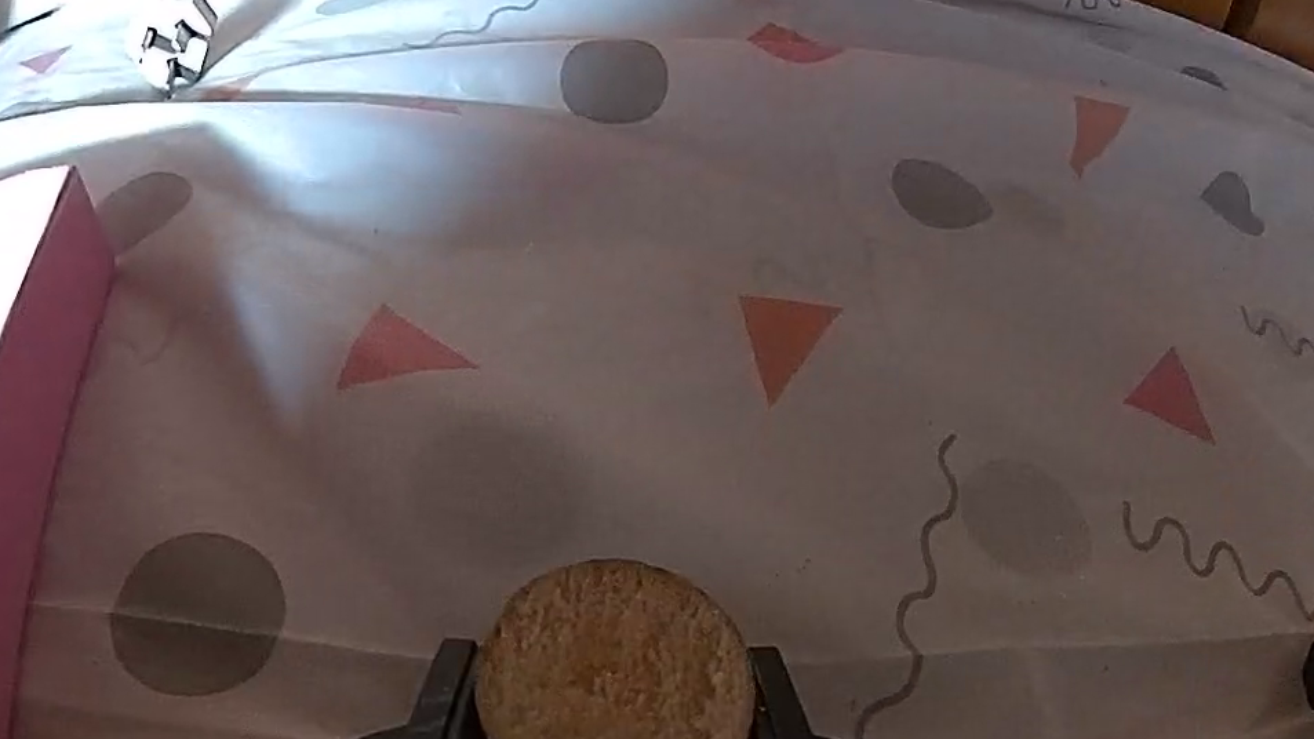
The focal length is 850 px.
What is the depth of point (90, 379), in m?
0.155
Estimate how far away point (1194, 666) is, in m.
0.131
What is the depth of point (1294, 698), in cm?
12.5
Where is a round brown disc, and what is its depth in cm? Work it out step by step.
Location: (608, 676)
Edges: (484, 645), (749, 733)
Size in pixels = √((749 - 484)² + (733 - 645)²) = 279 px
Physical size ≈ 3.4 cm
Depth = focal length · physical size / size in pixels = 850 · 3.4 / 279 = 10.4 cm
